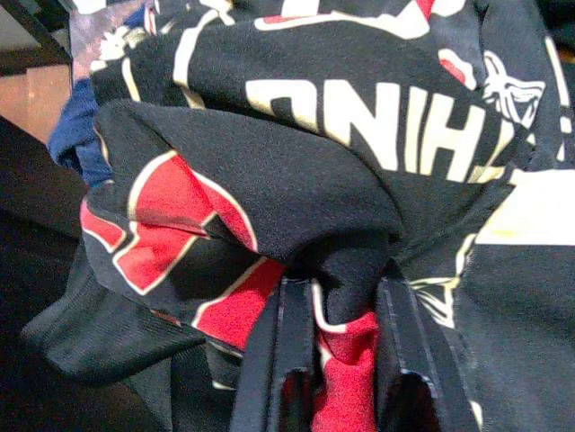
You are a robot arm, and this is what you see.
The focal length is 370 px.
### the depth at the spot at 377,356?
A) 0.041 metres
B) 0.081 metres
B)

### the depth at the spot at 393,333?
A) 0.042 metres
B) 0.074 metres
B)

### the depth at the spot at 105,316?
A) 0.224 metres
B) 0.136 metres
B)

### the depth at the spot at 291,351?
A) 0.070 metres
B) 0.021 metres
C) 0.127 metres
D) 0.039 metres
A)

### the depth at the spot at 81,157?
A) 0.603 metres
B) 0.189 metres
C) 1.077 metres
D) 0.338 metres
B)

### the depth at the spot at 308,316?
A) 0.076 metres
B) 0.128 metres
A)

